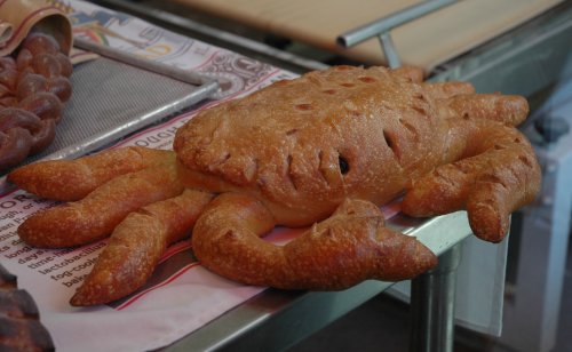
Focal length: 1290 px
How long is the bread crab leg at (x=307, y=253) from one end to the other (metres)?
0.21 meters.
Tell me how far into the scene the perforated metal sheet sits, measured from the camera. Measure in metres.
1.51 meters.
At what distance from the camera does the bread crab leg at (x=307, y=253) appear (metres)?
1.11 meters.
